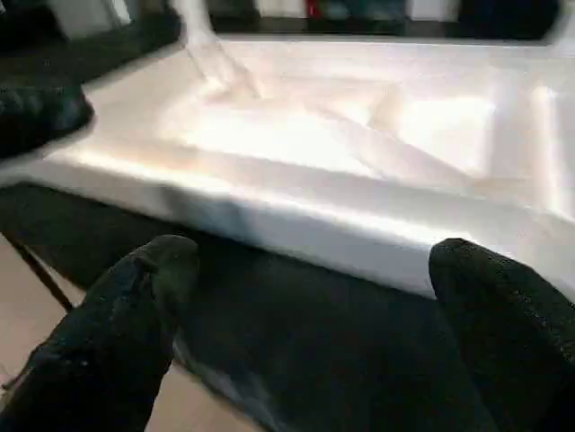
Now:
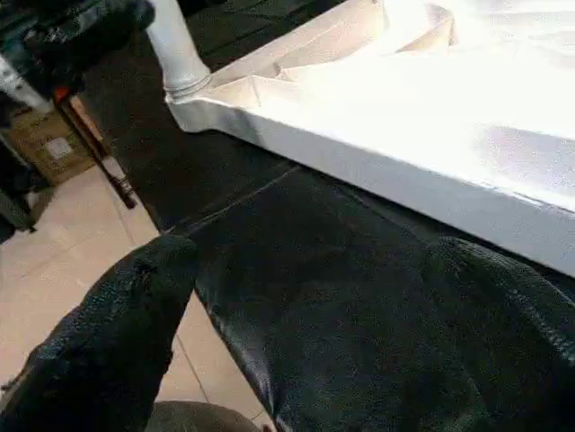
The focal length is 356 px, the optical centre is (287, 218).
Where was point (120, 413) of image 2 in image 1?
on the gripper
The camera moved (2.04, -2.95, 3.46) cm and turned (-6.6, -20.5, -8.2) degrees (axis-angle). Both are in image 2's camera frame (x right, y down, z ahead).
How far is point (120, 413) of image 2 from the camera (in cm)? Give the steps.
Same point in image 1: it moves with the camera, so can't triangulate
Depth by eye ~ 6.5 cm
